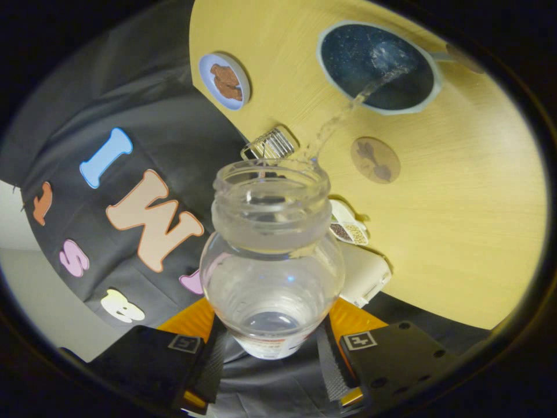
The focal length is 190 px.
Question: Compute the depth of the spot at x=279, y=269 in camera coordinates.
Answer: The spot at x=279, y=269 is at a depth of 0.071 m.

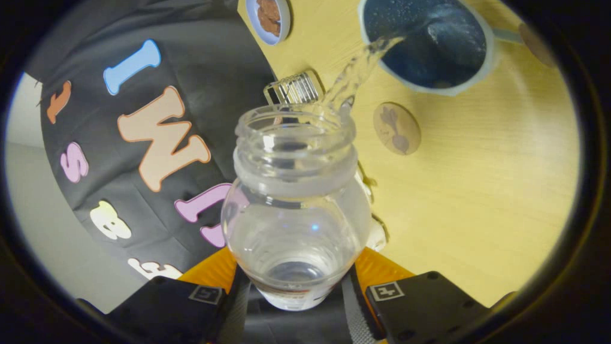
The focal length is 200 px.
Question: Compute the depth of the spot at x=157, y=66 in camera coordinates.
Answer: The spot at x=157, y=66 is at a depth of 0.461 m.

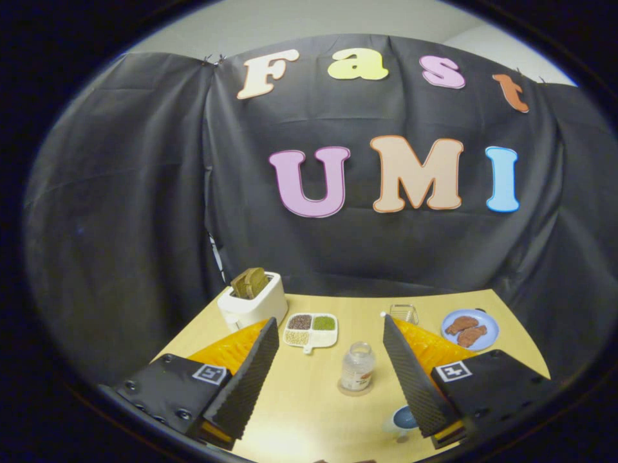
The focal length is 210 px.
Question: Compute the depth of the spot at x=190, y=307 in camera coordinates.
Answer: The spot at x=190, y=307 is at a depth of 0.824 m.

